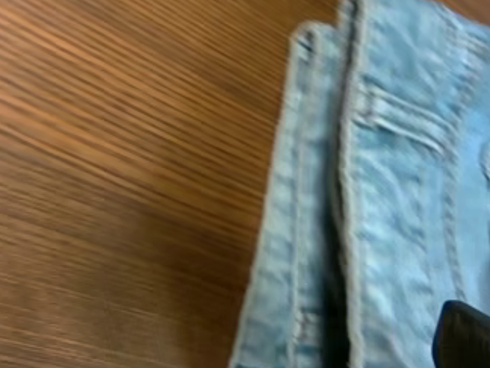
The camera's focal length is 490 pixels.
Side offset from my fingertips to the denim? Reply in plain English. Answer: In the left-right direction, the denim is displaced from the claw by 12.9 cm to the right.
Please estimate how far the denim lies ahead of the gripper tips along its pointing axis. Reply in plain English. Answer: The forward offset of the denim from the gripper's fingertips along the gripper's pointing direction is 12.6 cm.
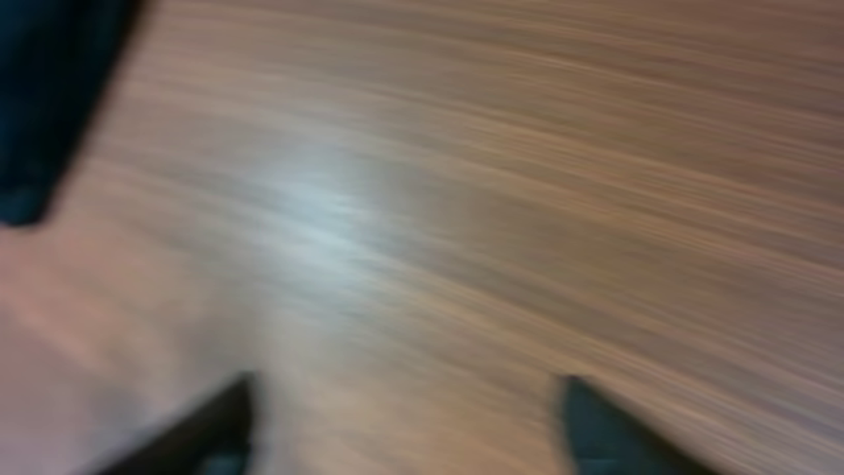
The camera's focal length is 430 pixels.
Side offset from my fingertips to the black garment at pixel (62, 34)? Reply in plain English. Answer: In the left-right direction, the black garment at pixel (62, 34) is displaced from the claw by 27.2 cm to the left.
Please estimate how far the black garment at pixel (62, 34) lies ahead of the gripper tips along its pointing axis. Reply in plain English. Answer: The forward offset of the black garment at pixel (62, 34) from the gripper's fingertips along the gripper's pointing direction is 28.2 cm.
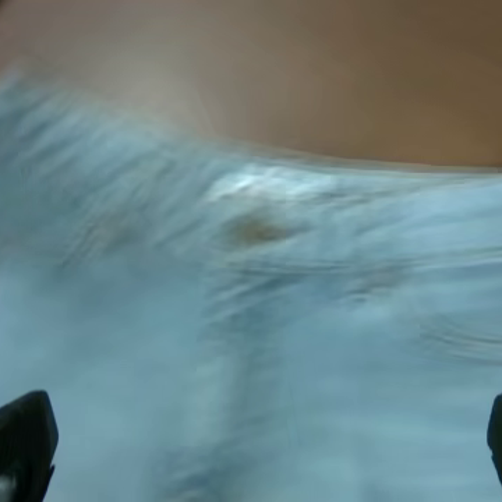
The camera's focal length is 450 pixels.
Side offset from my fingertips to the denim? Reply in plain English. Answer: In the left-right direction, the denim is displaced from the claw by 0.6 cm to the left.
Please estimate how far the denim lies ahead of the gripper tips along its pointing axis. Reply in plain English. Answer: The forward offset of the denim from the gripper's fingertips along the gripper's pointing direction is 14.5 cm.
